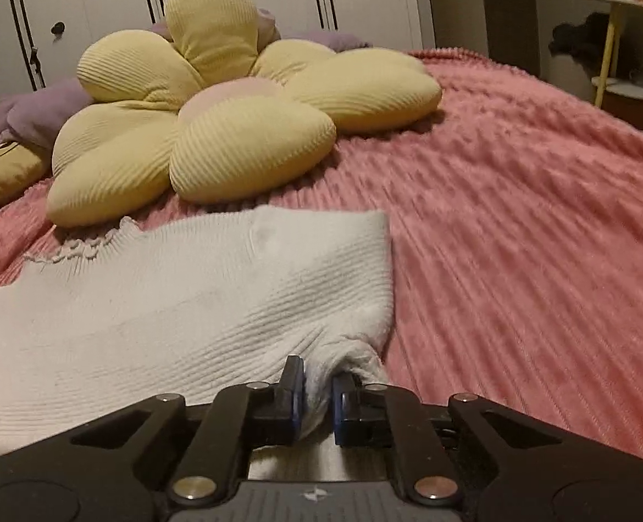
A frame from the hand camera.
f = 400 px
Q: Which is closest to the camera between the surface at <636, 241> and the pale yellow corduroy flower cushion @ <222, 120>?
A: the surface at <636, 241>
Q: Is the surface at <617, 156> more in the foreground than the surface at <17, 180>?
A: yes
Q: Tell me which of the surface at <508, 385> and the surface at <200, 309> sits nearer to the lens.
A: the surface at <508, 385>
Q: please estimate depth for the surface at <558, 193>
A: 9.4 inches
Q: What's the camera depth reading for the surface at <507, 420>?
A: 3.0 inches
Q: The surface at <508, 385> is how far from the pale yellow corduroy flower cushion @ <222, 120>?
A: 12.0 inches
